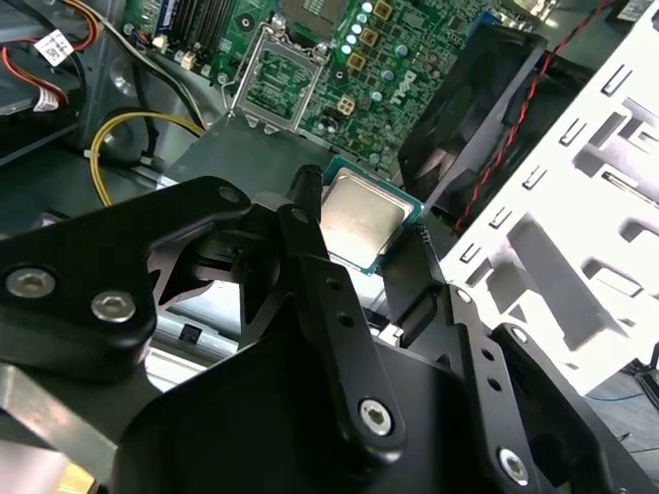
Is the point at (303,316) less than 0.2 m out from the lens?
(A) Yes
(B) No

A

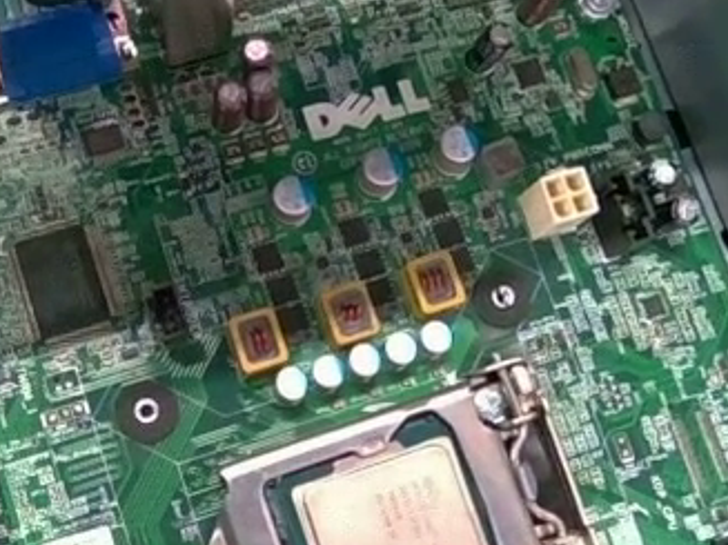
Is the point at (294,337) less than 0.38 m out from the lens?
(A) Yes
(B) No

A

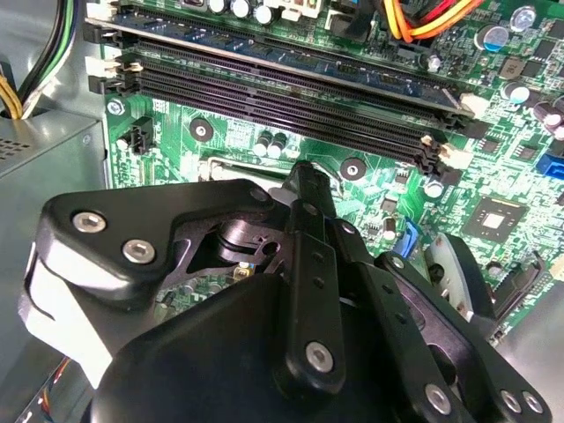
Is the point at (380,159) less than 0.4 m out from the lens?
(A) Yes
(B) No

A

